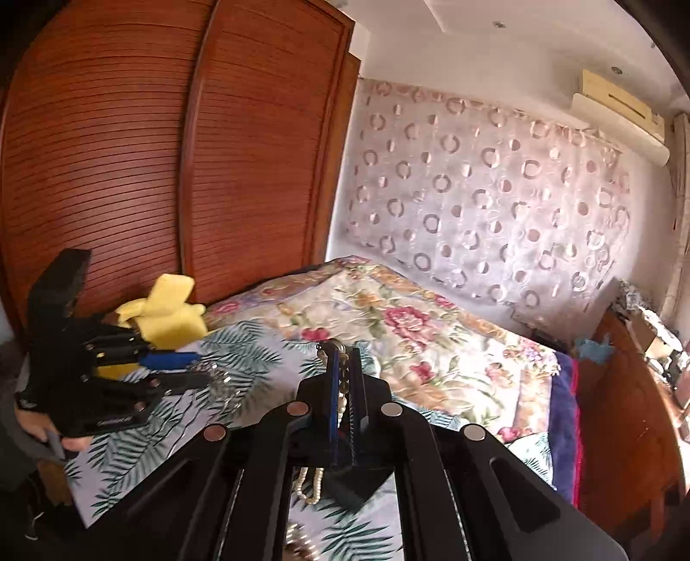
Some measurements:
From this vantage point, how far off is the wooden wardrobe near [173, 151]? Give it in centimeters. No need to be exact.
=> 65 centimeters
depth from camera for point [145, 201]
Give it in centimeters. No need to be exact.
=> 65 centimeters
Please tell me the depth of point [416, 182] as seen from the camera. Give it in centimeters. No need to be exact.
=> 189 centimeters
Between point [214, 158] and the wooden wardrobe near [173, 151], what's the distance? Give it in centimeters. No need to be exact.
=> 16 centimeters
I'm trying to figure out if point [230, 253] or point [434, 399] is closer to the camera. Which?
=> point [434, 399]
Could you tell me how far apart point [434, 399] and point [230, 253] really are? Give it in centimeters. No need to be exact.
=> 94 centimeters
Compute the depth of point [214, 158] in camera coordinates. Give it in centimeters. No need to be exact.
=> 77 centimeters
